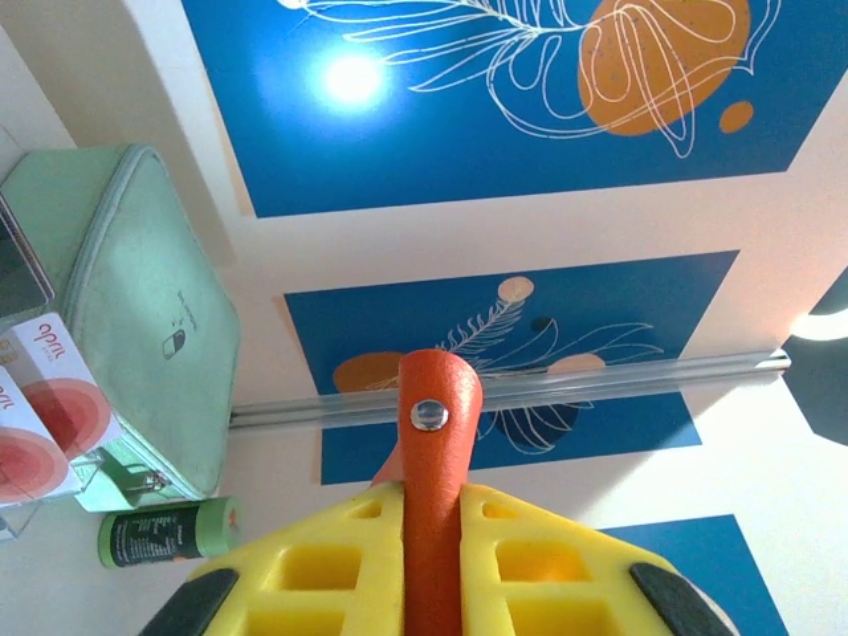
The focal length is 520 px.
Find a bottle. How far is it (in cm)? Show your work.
Location: (166, 534)
Edge pixels: (98, 544), (235, 524)
Size in the image = √((235 − 98)² + (544 − 524)²) = 138 px
Real size ≈ 11.2 cm
Distance = focal length × real size ÷ size in the image = 520 × 11.2 ÷ 138 = 42.2 cm
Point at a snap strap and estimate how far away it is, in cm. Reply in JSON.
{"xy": [433, 439], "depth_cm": 8.9}
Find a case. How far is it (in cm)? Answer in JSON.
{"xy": [147, 305], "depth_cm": 38.7}
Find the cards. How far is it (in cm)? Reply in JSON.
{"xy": [65, 410], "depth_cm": 26.4}
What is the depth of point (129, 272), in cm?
36.1
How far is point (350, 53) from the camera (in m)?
0.453
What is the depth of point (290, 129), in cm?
50.1
